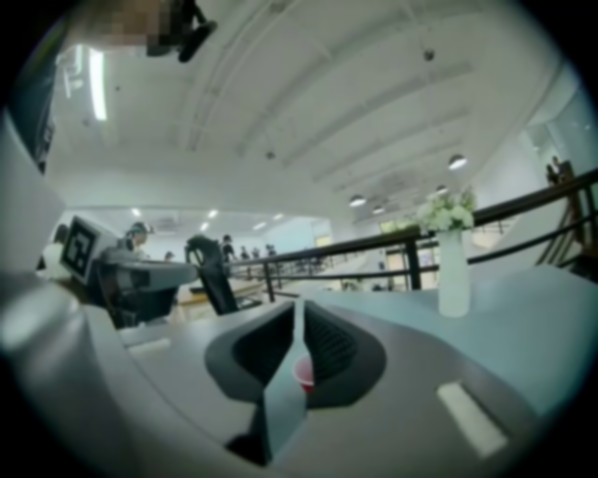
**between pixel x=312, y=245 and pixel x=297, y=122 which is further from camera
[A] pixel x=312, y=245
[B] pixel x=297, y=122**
A

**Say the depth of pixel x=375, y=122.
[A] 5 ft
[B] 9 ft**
B

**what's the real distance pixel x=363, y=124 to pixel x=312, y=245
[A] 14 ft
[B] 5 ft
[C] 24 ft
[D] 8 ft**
A

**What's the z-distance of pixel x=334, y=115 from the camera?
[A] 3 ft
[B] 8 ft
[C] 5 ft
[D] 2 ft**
B

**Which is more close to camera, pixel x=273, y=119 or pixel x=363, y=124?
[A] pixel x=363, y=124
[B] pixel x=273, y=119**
B

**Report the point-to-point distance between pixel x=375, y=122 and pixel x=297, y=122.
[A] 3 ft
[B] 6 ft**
B

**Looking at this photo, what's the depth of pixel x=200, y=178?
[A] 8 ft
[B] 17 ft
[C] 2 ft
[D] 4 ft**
A

